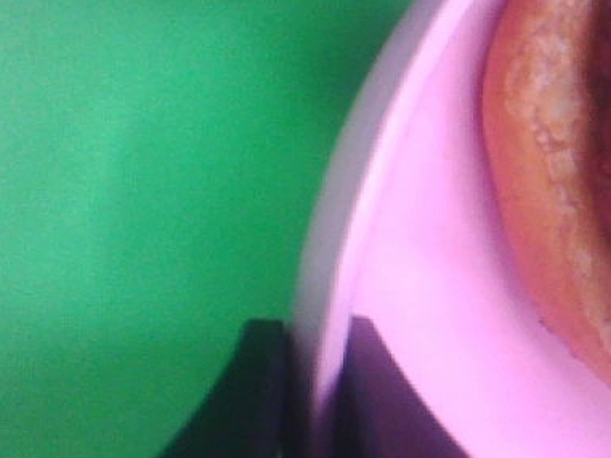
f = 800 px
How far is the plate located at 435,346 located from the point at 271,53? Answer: 10.5 cm
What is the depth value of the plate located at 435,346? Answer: 13.9 cm
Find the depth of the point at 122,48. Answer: 19.1 cm
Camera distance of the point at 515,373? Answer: 14.8 cm
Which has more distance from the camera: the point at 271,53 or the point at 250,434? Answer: The point at 271,53
